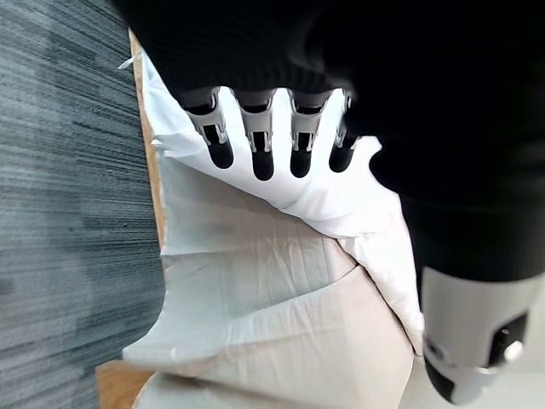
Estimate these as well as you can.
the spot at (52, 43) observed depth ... 0.650 m.
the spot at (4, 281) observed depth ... 0.503 m.
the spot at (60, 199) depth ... 0.606 m.
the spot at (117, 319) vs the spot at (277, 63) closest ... The spot at (277, 63).
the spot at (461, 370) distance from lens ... 0.072 m.
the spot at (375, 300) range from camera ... 0.376 m.
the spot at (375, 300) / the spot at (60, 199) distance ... 0.688 m.
